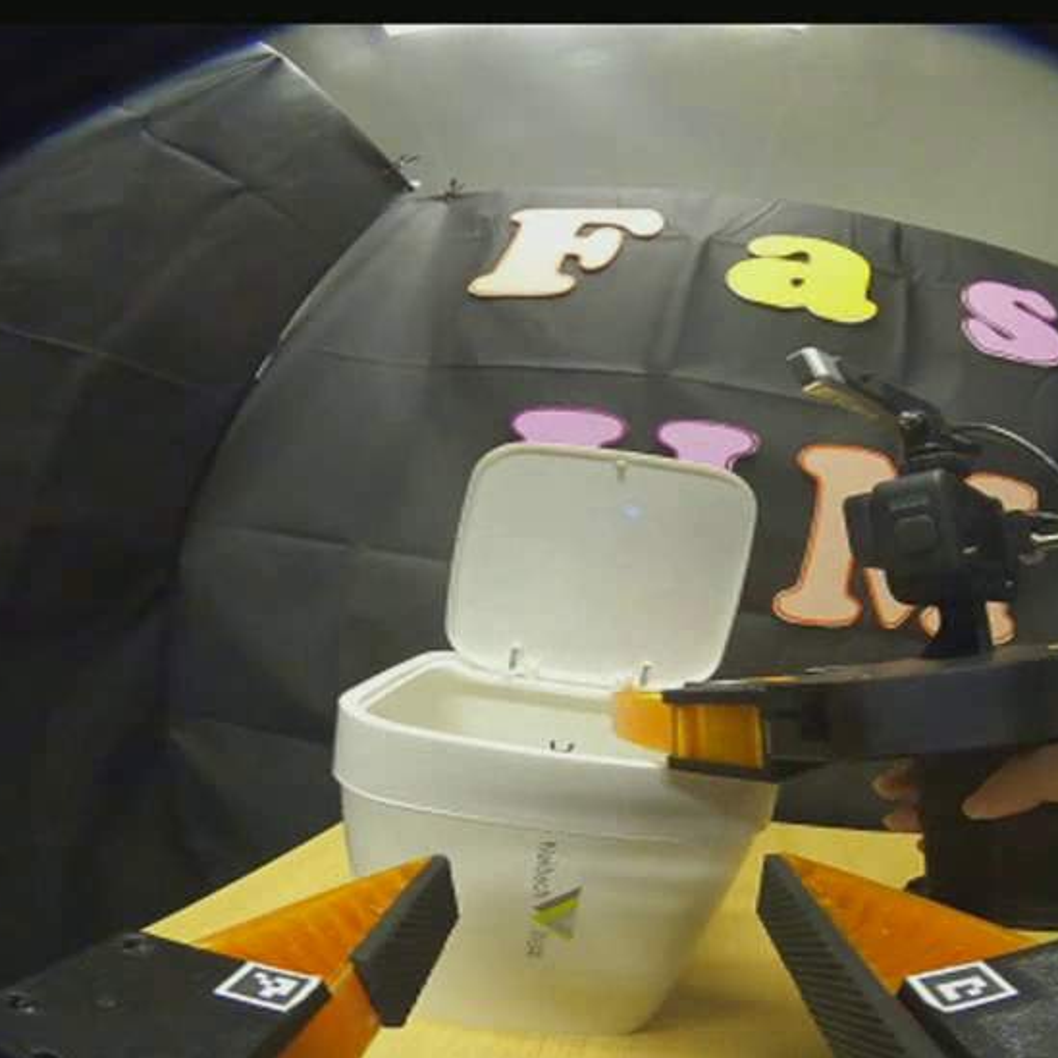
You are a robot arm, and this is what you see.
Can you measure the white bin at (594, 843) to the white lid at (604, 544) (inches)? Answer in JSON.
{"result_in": 9}
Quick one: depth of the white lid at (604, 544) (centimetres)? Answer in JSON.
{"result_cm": 42}
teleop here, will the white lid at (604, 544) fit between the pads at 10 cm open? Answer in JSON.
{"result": false}
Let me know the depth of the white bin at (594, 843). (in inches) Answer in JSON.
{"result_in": 10}
